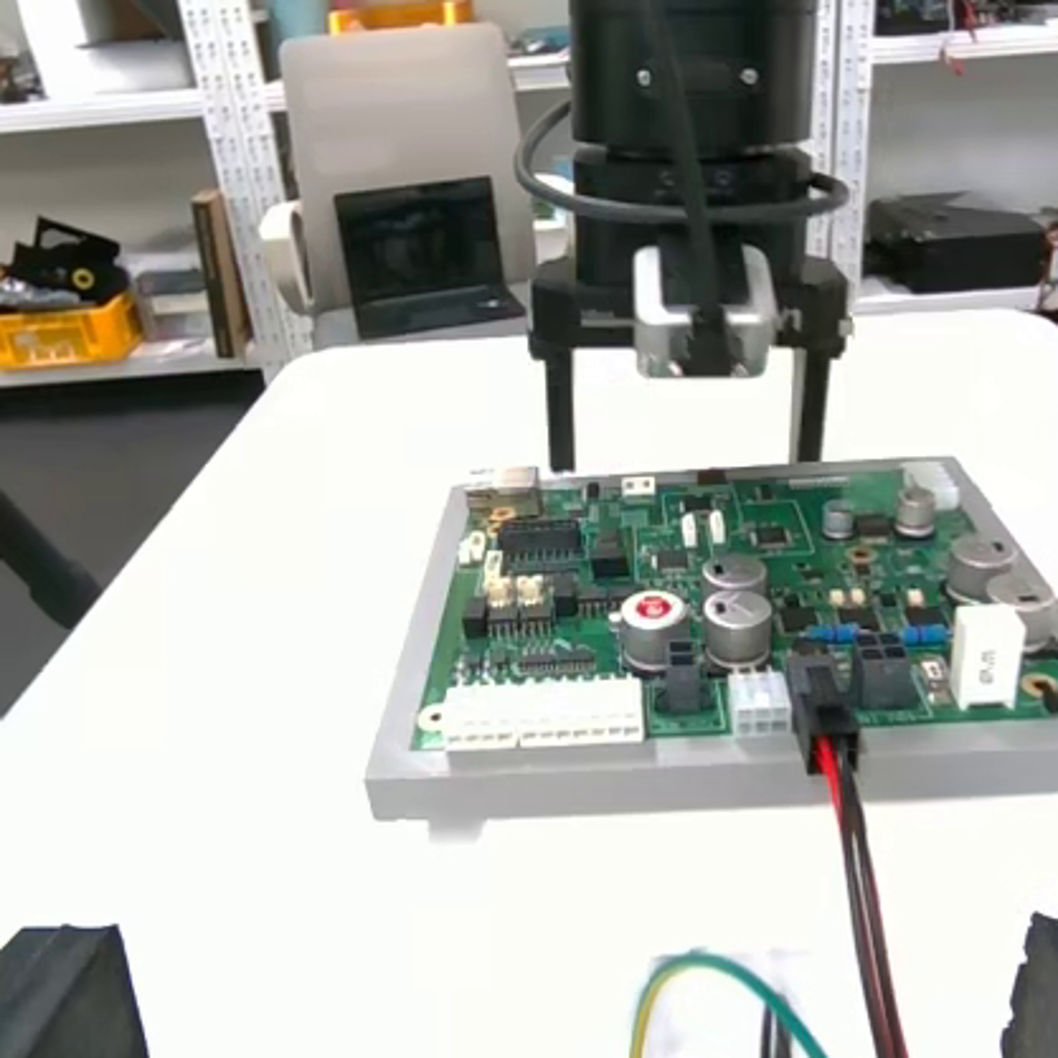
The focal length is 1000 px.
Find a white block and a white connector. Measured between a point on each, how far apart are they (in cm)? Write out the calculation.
White block: pixel (988, 650), depth ≈ 24.0 cm
White connector: pixel (754, 701), depth ≈ 25.0 cm
Difference in the image plane ≈ 5.7 cm
Depth difference = 25.0 − 24.0 = 1.0 cm
Total distance = √(difference in the image plane² + depth difference²) = √(5.7² + 1.0²) = 5.8 cm
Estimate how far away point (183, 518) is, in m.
0.694
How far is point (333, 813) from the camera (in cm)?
43.5
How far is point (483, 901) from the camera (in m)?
0.387
